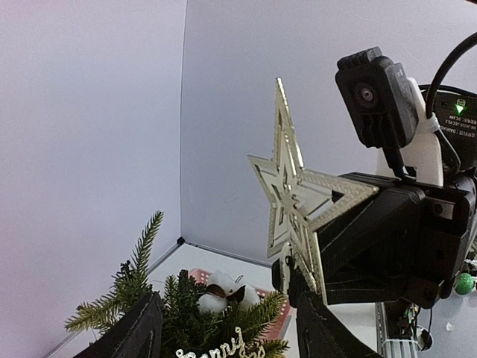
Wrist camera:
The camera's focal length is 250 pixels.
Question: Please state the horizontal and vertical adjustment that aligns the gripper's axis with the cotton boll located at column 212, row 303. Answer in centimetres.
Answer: 2.0 centimetres left / 14.7 centimetres down

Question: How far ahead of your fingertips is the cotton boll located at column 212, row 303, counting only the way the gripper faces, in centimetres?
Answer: 10.7 centimetres

